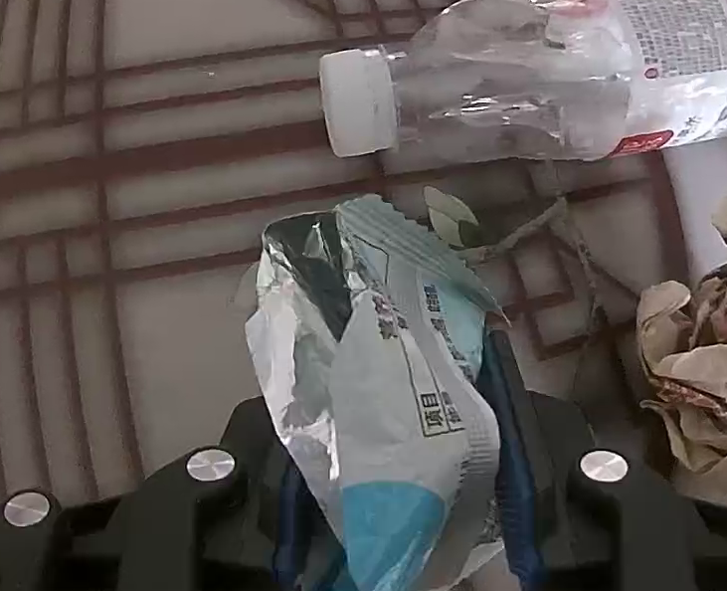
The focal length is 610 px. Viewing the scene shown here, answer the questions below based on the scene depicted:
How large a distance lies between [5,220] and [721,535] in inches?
7.77

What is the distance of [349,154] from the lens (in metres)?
0.176

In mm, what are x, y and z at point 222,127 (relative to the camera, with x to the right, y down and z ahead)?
(-46, -53, 189)

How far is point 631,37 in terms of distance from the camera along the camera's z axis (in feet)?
0.513

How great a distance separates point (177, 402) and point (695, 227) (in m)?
0.186

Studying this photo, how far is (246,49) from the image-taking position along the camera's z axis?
0.656ft

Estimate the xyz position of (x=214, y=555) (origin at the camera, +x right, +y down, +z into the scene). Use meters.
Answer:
(-0.019, 0.034, 0.072)

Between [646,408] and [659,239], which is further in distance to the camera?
[659,239]

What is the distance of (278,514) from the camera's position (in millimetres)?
78

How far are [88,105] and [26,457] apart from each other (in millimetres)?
115

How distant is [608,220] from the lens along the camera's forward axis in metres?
0.198

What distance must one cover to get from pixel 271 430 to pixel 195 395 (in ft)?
0.256

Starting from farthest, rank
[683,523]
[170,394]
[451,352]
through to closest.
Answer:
[170,394] → [451,352] → [683,523]

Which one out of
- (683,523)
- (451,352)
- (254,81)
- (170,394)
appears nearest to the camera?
(683,523)

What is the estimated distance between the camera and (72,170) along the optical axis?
177 millimetres

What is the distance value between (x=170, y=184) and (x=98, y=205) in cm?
2.4

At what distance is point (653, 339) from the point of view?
0.486ft

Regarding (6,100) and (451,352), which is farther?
(6,100)

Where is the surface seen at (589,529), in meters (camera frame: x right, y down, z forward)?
(0.028, 0.031, 0.072)

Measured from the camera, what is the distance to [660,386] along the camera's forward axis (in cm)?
15.0

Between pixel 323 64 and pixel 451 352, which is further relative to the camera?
pixel 323 64

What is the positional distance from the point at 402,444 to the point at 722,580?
0.048 metres

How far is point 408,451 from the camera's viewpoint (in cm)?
8.1
